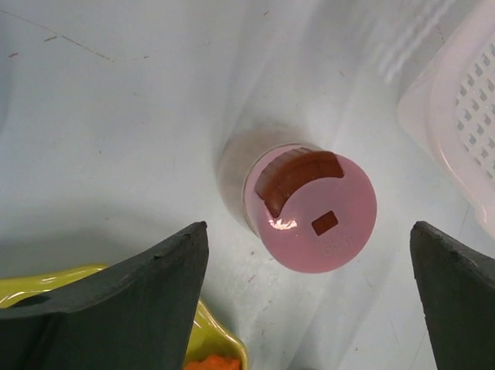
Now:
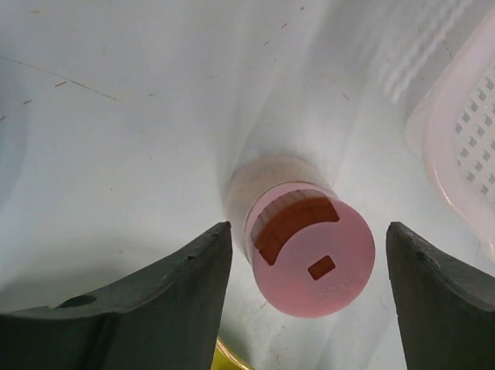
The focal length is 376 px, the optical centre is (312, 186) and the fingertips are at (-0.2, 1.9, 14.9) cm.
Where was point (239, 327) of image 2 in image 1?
[226, 301]
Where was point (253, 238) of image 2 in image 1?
[258, 191]
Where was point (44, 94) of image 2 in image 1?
[32, 48]
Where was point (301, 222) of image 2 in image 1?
[307, 176]
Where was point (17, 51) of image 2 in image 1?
[5, 0]
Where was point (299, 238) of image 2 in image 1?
[304, 192]
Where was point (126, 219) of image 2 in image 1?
[114, 184]
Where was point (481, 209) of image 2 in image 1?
[476, 177]
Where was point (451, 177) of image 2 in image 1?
[451, 143]
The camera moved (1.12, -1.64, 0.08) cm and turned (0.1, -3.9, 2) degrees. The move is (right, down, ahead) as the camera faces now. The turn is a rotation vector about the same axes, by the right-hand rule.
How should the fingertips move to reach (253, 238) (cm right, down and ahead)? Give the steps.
Match in image 1: (258, 191)
Lens distortion: small
Corrected for the turn = (258, 191) rotated by (-0.1, 3.9, -2) degrees = (284, 193)
Parallax in y = 193 - 238 = -45 px
Pixels from centre = 193 - 186 = 7 px
Depth = (focal length × move down - pixels from centre × move ahead) / parallax = (376 × (-1.64) - 7 × 0.08) / (-45) = (-616.64 - 0.56) / (-45) = -617.2 / (-45) = 13.7 cm
Right of the camera = (x - centre x) × depth / focal length = (253 - 312) × 13.7 / 376 = -2.1 cm
Down from the camera = (y - centre y) × depth / focal length = (238 - 186) × 13.7 / 376 = 1.9 cm
From the fingertips = (right, down, depth) - fingertips = (-2.1, 1.9, 13.7) - (-0.2, 1.9, 14.9) = (-1.9, 0.0, -1.2) cm
Between the fingers? yes
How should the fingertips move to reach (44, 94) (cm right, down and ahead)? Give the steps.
Match in image 1: (32, 48)
Lens distortion: small
Corrected for the turn = (32, 48) rotated by (-0.1, 3.9, -2) degrees = (66, 64)
Parallax in y = 64 - 94 = -30 px
Pixels from centre = 64 - 186 = -122 px
Depth = (focal length × move down - pixels from centre × move ahead) / parallax = (376 × (-1.64) - (-122) × 0.08) / (-30) = (-616.64 - (-9.76)) / (-30) = -606.88 / (-30) = 20.2 cm
Right of the camera ≈ -14.6 cm
Down from the camera ≈ -5.0 cm
From the fingertips = (right, down, depth) - fingertips = (-14.6, -5.0, 20.2) - (-0.2, 1.9, 14.9) = (-14.4, -6.9, 5.3) cm
Between the fingers? no
